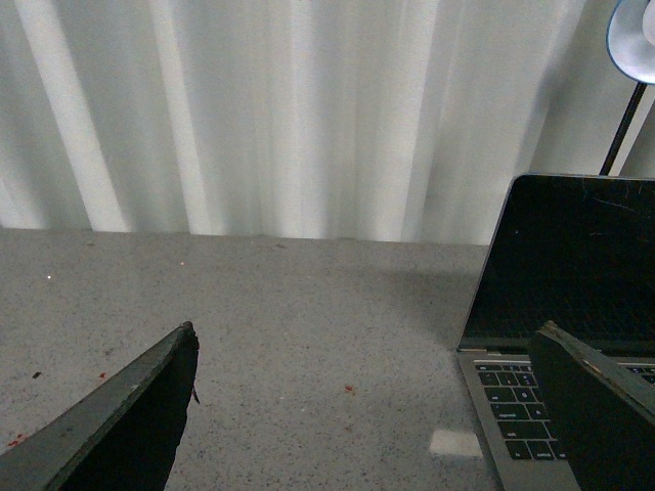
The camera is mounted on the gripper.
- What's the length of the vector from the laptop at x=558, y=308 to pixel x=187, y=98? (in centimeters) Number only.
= 49
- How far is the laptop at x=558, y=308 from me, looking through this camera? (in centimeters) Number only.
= 39
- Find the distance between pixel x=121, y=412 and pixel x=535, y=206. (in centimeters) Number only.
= 33
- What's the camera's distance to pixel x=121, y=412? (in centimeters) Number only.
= 7
